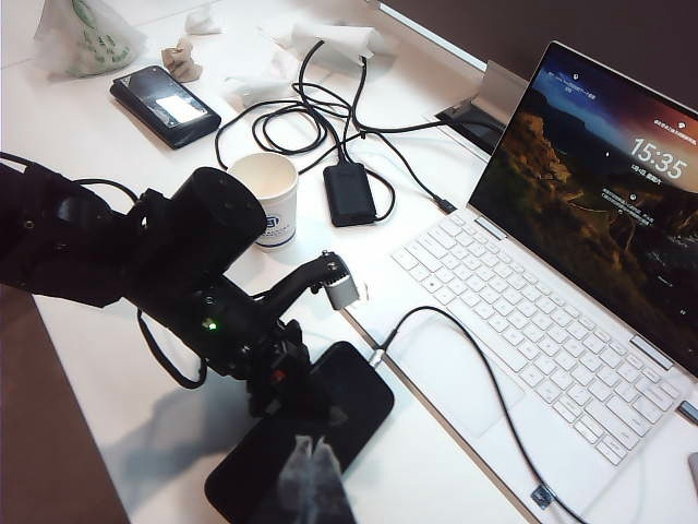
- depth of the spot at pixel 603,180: 48.7 centimetres
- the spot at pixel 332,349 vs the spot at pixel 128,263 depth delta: 16.6 centimetres
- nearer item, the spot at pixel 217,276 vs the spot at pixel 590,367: The spot at pixel 217,276
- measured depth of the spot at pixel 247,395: 46.4 centimetres
